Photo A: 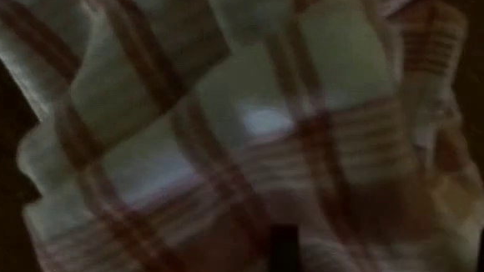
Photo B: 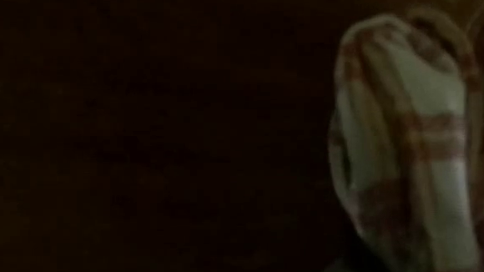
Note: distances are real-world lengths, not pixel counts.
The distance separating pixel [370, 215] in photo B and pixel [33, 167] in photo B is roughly 12 cm.
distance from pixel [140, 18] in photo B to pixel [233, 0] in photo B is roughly 3 cm
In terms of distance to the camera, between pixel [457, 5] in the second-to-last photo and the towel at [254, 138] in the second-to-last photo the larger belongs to pixel [457, 5] in the second-to-last photo.
